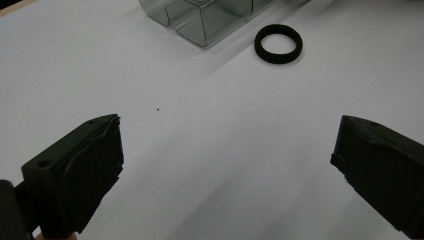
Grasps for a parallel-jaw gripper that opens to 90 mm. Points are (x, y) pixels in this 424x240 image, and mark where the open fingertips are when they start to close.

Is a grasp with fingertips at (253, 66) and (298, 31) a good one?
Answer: No

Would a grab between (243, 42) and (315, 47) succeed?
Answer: Yes

